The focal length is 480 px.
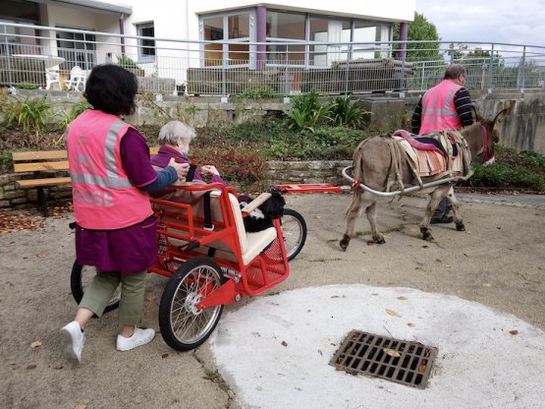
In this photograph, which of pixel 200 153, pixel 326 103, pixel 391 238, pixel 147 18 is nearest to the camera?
pixel 391 238

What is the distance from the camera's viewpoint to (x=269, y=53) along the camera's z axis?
12.0 meters

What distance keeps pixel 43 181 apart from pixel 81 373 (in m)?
4.36

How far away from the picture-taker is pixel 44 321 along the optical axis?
3949mm

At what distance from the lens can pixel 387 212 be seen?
7.34 metres

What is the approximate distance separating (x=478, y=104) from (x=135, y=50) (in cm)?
884

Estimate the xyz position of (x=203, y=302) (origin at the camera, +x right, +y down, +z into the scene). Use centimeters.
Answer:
(-50, 71, 348)

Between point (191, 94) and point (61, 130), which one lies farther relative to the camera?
point (191, 94)

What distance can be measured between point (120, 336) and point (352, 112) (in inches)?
330

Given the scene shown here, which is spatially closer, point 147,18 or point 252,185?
point 252,185

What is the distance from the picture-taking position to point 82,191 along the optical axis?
3076 mm

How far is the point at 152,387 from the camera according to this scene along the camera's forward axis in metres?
3.07

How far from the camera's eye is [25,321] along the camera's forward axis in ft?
13.0

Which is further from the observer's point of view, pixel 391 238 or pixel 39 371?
pixel 391 238

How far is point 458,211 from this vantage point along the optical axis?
6404 millimetres

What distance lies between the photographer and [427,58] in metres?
14.5

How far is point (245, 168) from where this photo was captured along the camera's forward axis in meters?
8.32

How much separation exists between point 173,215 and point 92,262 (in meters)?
0.76

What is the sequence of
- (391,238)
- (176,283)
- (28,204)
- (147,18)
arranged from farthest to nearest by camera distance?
(147,18) > (28,204) > (391,238) > (176,283)

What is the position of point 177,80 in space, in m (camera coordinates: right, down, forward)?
(-2.29, -2.99, 11.57)

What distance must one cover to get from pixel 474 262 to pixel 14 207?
6.36 metres

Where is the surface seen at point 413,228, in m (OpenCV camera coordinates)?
(1.94, 0.33, 6.56)

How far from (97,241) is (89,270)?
1.89 meters
